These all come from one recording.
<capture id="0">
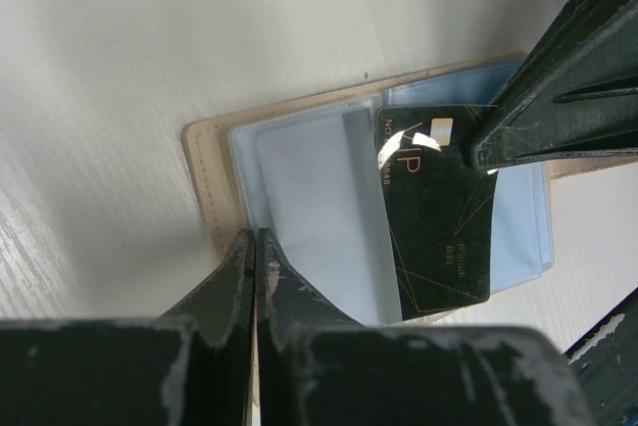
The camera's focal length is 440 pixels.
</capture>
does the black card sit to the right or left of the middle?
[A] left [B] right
B
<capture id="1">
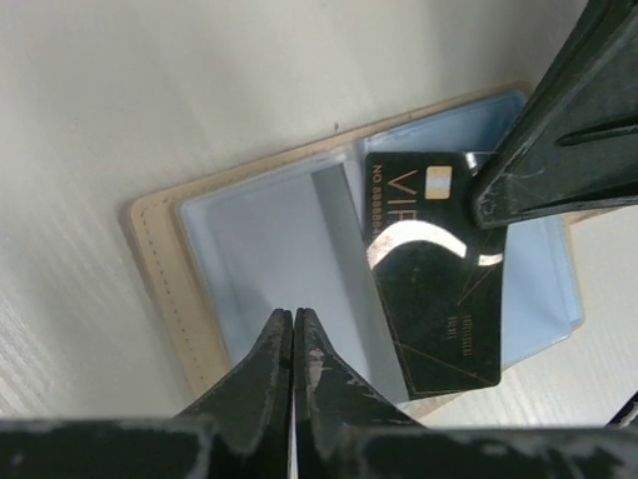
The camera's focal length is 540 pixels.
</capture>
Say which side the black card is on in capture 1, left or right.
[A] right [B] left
A
